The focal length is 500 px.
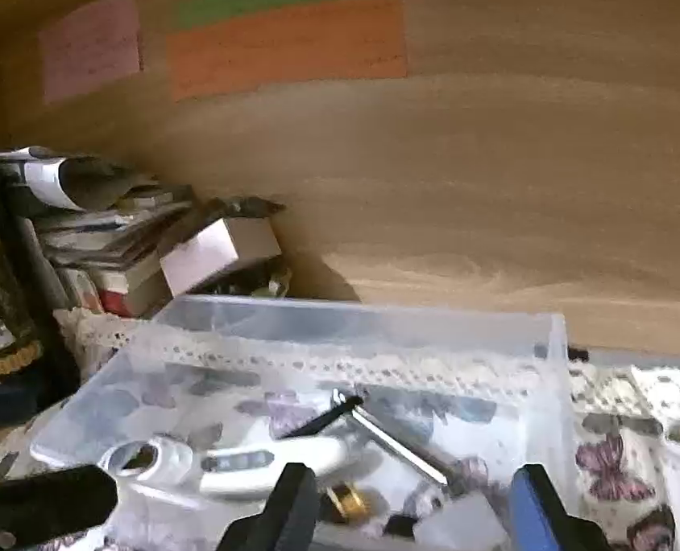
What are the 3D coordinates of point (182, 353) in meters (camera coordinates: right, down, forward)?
(-0.116, 0.054, 0.349)

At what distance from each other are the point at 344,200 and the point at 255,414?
0.18 m

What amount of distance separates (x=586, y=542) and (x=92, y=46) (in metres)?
0.52

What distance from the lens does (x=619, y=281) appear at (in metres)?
0.34

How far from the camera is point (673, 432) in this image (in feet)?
0.82

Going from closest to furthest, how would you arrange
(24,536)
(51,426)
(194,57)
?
(24,536) → (51,426) → (194,57)

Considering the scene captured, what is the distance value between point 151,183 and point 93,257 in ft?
0.35

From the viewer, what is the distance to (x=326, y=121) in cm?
36.9

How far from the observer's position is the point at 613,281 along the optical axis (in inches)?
13.29

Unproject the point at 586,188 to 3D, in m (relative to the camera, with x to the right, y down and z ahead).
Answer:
(0.171, -0.067, 0.318)

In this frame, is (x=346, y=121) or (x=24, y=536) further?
(x=346, y=121)

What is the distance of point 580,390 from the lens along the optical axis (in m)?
0.29

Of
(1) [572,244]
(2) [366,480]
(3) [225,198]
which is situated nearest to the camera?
(2) [366,480]

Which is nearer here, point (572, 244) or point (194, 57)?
point (572, 244)

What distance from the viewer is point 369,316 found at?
0.30m

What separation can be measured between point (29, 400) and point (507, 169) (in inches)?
12.73

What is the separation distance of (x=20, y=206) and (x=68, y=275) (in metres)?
0.07

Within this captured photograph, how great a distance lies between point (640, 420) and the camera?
26.4 cm

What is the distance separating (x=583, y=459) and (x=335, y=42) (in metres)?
0.33

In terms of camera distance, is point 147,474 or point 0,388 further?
point 147,474

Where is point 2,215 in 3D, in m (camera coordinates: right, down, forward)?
(-0.264, -0.057, 0.322)

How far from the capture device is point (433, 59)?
321 mm

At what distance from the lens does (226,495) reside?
24.7 centimetres
